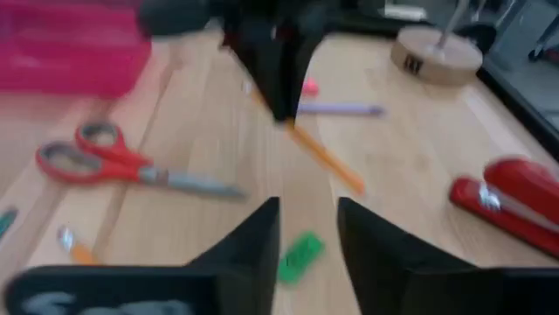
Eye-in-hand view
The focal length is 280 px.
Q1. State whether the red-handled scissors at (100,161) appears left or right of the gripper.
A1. left

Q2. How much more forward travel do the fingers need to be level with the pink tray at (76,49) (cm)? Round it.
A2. 31 cm

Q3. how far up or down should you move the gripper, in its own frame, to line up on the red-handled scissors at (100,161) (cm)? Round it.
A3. down 4 cm

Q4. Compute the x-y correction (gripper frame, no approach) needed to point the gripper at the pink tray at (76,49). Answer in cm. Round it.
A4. left 29 cm; up 6 cm

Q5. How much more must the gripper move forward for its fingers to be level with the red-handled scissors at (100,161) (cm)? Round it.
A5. 14 cm

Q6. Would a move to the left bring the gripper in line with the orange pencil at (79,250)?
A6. yes

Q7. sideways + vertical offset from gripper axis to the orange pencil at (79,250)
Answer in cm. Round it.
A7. left 16 cm; down 8 cm

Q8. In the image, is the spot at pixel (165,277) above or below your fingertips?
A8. below

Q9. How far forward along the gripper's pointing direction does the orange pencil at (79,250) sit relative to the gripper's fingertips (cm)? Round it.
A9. 7 cm

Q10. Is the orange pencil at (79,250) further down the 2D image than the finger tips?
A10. yes

